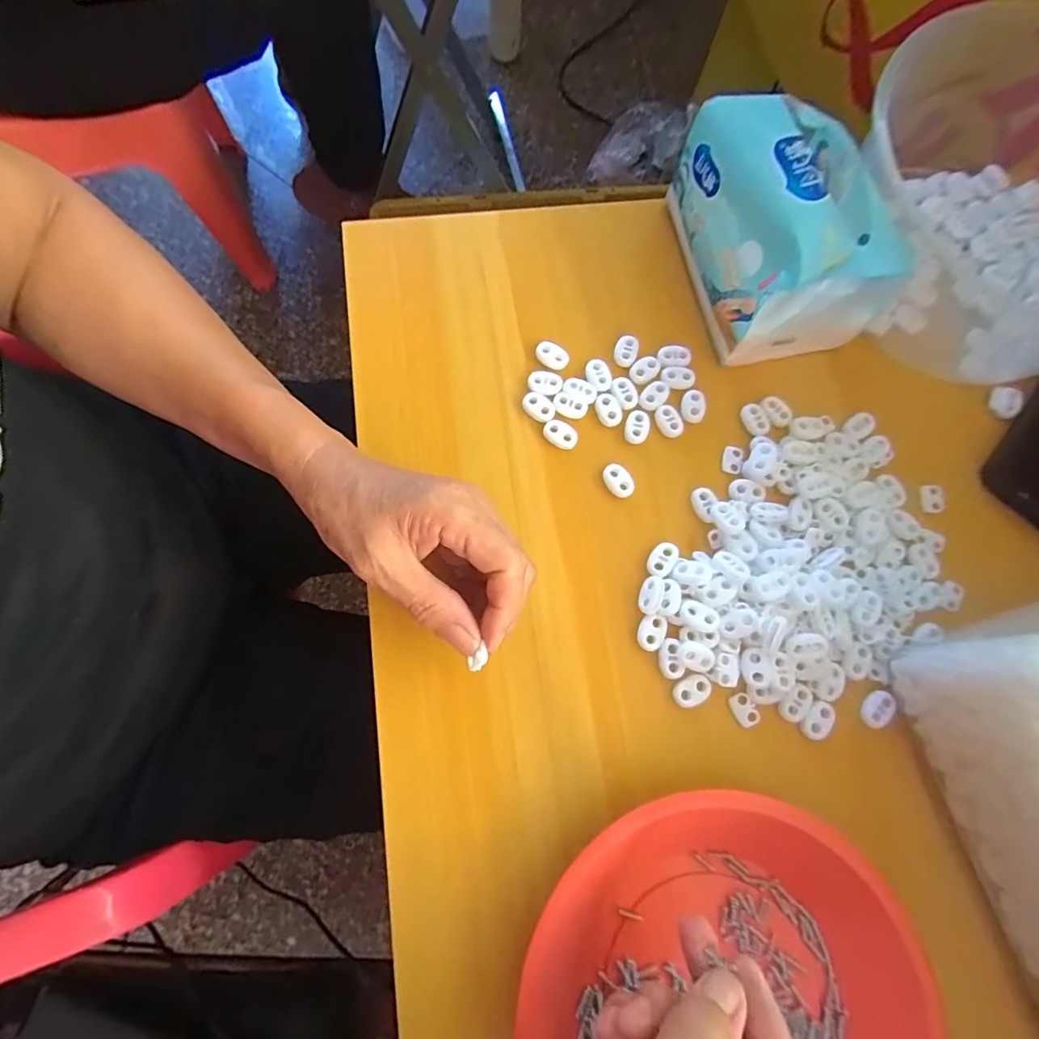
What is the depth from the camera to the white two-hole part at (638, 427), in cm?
32.4
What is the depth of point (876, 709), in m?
0.286
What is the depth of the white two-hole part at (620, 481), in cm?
31.6
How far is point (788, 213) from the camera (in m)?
0.272
